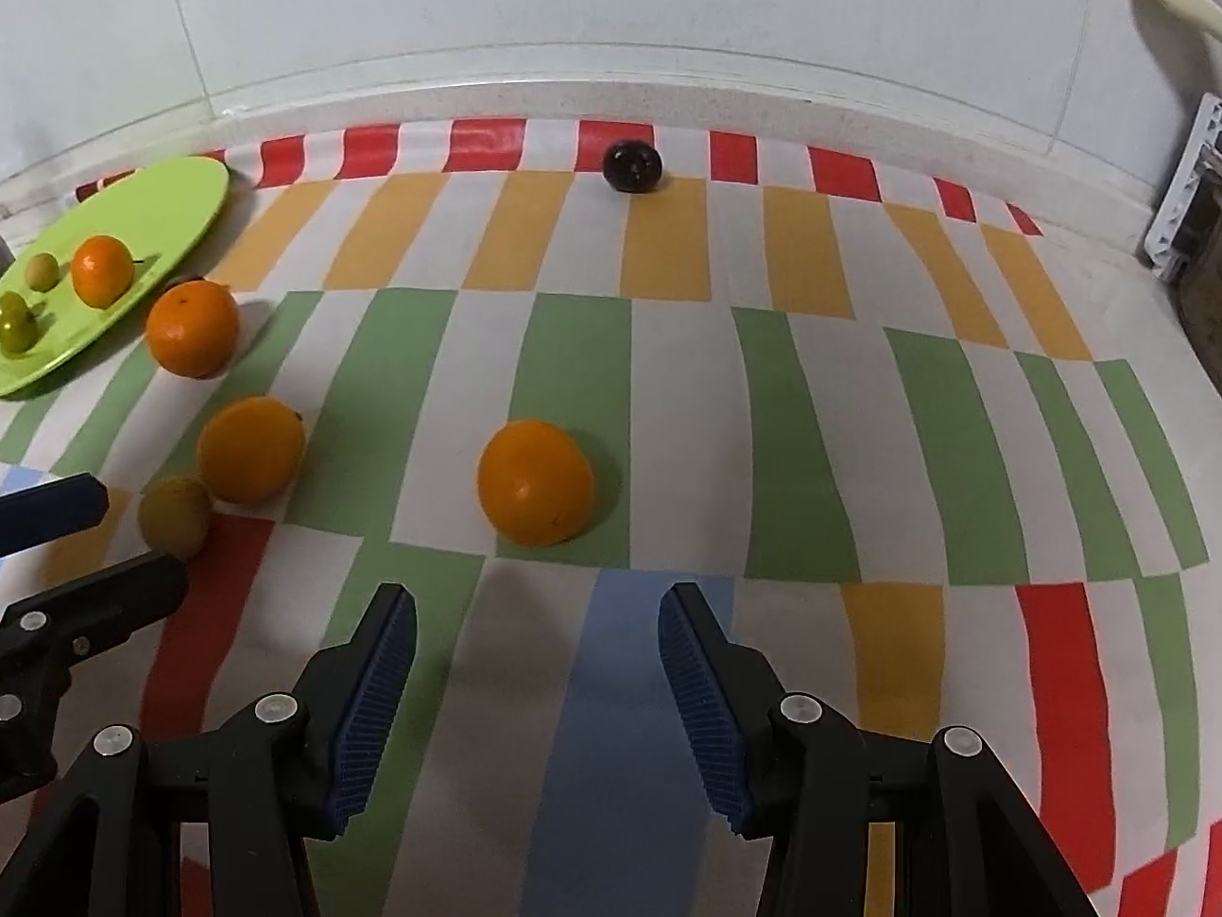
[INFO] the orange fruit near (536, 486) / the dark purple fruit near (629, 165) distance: 0.191 m
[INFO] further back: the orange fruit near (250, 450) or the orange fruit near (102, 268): The orange fruit near (102, 268)
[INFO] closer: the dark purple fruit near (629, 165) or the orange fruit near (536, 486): The orange fruit
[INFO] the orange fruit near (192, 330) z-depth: 0.196 m
